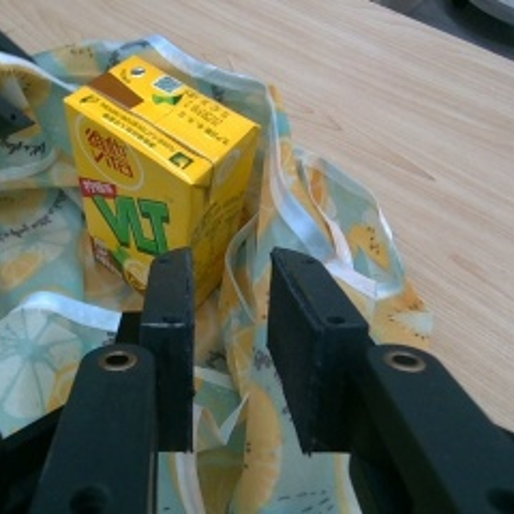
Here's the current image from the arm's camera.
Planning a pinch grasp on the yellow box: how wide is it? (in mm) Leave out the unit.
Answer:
70
